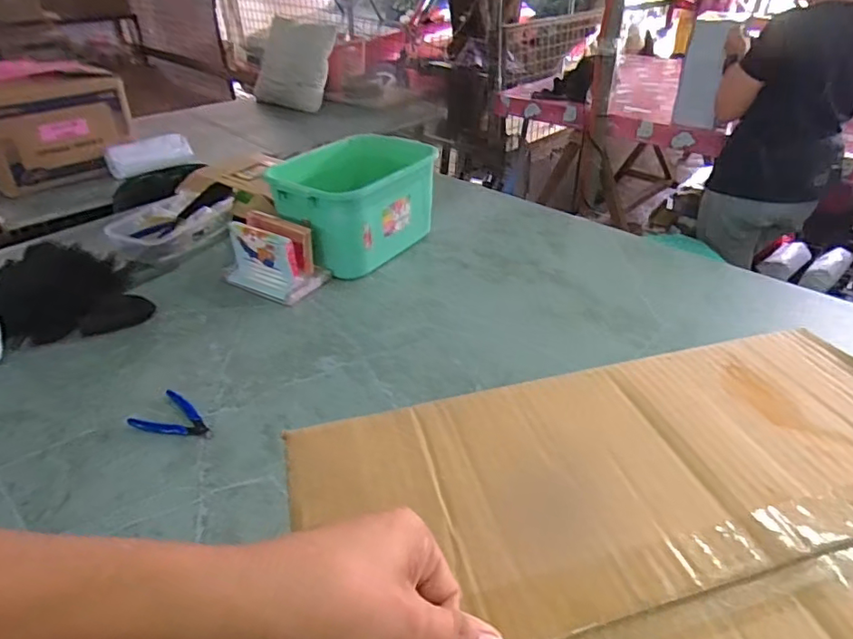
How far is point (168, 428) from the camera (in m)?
0.78
